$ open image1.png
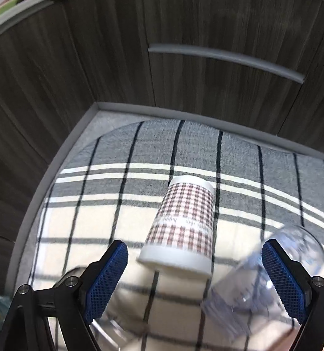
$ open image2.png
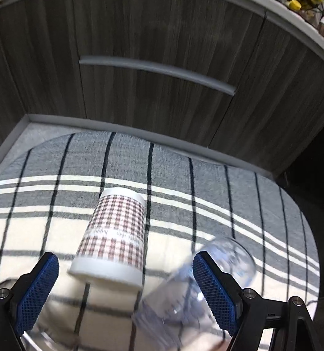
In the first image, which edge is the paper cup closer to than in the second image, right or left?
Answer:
Right.
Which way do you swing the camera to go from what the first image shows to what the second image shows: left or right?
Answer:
Right.
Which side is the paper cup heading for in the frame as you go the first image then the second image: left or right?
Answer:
Left.
